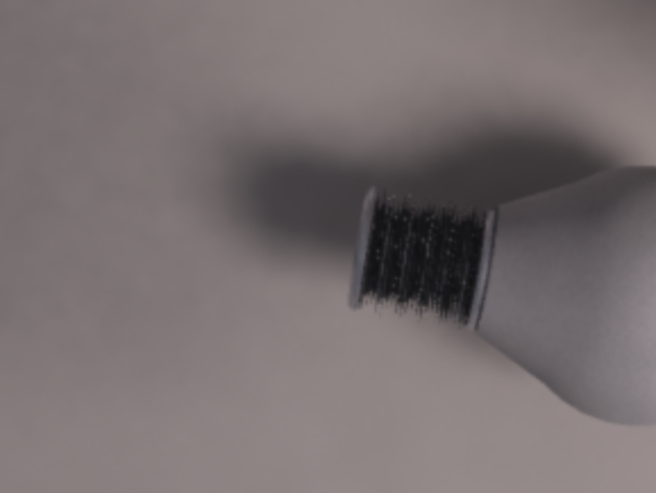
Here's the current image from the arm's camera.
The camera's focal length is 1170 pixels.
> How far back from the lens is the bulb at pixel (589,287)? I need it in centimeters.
21.0 centimeters, roughly.
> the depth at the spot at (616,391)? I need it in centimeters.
That's 21.4 centimeters.
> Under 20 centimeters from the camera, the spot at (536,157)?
Nope
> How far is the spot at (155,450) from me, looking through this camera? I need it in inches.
10.6 inches from the camera.
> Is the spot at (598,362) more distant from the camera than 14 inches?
Nope
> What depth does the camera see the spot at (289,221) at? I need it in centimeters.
Estimated at 26.3 centimeters.
